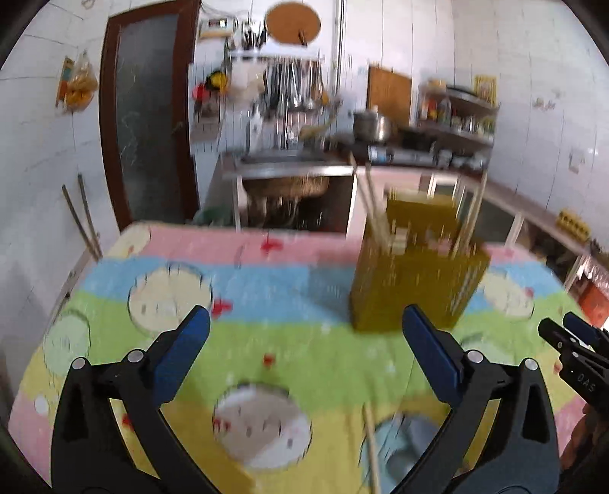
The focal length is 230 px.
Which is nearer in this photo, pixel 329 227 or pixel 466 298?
pixel 466 298

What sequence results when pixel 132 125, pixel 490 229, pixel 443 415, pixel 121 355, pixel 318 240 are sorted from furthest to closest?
1. pixel 490 229
2. pixel 132 125
3. pixel 318 240
4. pixel 121 355
5. pixel 443 415

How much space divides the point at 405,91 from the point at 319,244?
179.2cm

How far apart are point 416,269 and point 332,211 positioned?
1.126 m

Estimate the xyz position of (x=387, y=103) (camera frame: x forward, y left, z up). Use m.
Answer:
(1.493, -0.636, 1.063)

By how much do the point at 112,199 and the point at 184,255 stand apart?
1407 mm

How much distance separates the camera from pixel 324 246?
42.8 cm

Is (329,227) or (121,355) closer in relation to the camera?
(121,355)

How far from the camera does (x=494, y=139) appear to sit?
1389 mm

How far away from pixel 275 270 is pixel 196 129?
1269mm

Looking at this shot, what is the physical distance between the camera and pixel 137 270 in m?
0.327

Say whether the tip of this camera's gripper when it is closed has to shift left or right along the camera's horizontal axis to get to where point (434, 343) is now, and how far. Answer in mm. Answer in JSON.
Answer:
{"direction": "right", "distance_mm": 51}

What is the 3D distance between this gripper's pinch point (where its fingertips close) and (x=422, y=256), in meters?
0.144

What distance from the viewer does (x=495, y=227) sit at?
1.160m

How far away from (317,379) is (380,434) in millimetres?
92

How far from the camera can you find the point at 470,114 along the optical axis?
1.440m

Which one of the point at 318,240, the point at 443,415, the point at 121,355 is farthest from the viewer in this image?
the point at 318,240

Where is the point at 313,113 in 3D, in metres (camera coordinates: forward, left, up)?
(1.348, -0.055, 0.827)

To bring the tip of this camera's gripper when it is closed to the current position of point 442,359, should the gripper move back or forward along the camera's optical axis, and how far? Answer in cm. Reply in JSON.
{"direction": "back", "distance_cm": 6.3}

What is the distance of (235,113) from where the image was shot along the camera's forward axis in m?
1.240

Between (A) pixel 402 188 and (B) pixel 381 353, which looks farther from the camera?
(A) pixel 402 188

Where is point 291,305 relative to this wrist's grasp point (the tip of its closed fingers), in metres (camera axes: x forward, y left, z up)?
(0.176, 0.017, -0.050)

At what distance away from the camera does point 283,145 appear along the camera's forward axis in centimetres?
140.3

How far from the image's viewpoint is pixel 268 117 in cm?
128.1

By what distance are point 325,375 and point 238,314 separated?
0.444ft

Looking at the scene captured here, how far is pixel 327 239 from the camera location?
0.449 meters

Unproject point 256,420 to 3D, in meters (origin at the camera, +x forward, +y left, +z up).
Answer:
(0.174, 0.046, -0.172)
